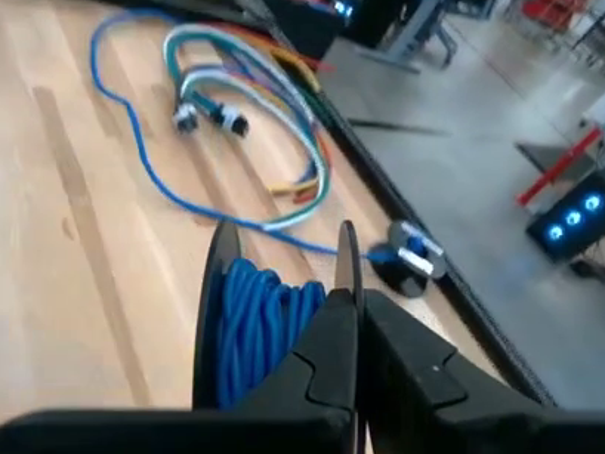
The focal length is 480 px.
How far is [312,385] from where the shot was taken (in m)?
0.061

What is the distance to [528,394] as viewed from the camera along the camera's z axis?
414 millimetres

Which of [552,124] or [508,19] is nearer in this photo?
[552,124]

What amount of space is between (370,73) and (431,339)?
10.403ft

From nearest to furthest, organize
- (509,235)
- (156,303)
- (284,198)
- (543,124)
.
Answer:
(156,303) < (284,198) < (509,235) < (543,124)

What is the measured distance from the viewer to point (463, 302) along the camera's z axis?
46.1 cm

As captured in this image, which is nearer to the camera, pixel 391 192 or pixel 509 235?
pixel 391 192

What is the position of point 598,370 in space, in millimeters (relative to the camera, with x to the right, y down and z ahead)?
(1323, 641, 2081)

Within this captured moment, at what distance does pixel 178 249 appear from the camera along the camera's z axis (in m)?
0.355

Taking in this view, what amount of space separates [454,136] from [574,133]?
2209 mm

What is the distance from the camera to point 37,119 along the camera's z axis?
37.2cm

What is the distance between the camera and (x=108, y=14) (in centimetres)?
51.8

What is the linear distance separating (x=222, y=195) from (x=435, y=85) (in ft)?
11.379

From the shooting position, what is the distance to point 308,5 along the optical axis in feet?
7.134

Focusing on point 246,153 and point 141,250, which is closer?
point 141,250

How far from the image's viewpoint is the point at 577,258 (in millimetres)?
2630

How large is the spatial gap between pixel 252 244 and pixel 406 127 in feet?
8.256

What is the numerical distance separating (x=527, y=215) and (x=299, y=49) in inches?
64.56

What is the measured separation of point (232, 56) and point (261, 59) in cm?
3.5

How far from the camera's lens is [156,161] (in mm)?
403

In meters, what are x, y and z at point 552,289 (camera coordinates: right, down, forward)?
(1.260, 0.312, 2.357)

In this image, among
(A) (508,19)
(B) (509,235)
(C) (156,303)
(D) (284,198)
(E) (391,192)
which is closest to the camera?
(C) (156,303)

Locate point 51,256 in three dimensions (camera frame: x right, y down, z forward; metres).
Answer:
(-0.158, 0.019, 0.302)
